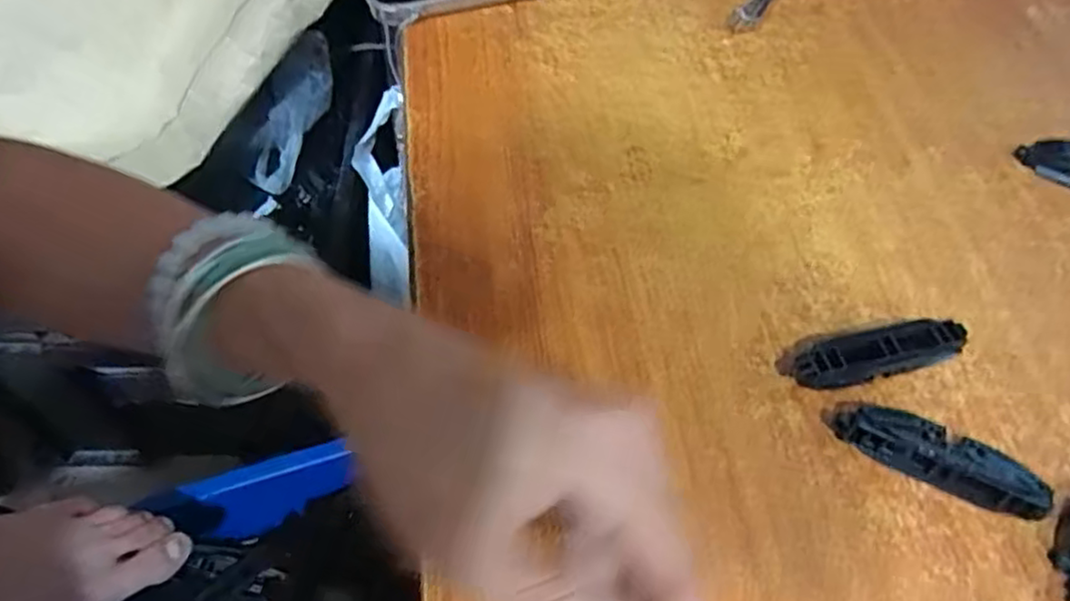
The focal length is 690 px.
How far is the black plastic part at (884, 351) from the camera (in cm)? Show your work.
Edges: (779, 373), (968, 336)
Actual size ≈ 8.2 cm
Size in the image = √((968 - 779)² + (373 - 336)²) = 193 px
Distance = focal length · actual size / size in the image = 690 · 8.2 / 193 = 29.3 cm
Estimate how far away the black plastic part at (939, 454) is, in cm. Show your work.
Edges: (831, 411), (1053, 507)
Actual size ≈ 9.5 cm
Size in the image = √((1053 - 831)² + (507 - 411)²) = 242 px
Distance = focal length · actual size / size in the image = 690 · 9.5 / 242 = 27.1 cm
